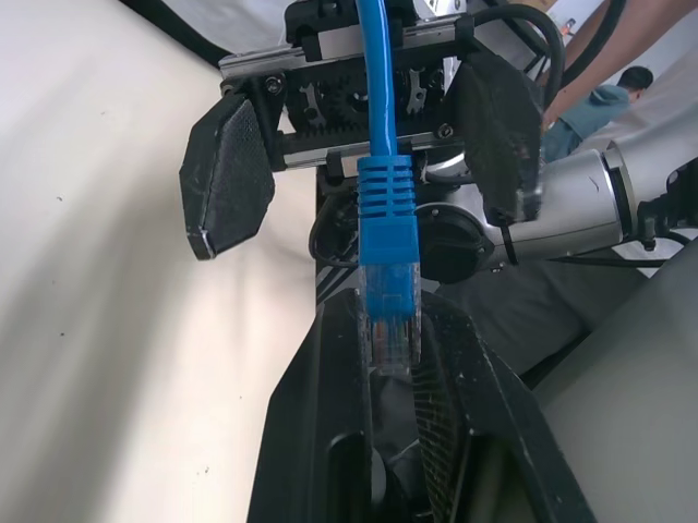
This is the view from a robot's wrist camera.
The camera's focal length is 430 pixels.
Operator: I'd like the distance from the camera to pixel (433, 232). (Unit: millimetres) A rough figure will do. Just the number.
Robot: 299
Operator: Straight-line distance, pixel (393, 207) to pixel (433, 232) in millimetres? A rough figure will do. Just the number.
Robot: 215
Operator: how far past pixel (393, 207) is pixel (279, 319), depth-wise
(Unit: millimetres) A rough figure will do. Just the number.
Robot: 217
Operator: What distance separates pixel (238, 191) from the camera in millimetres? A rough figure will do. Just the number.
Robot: 102
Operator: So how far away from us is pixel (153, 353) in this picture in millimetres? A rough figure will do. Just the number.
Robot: 227
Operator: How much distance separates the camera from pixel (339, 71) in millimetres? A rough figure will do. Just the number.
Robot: 133
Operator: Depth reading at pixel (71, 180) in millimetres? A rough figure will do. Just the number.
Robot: 267
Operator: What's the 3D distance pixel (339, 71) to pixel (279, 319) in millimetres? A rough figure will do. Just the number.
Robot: 206
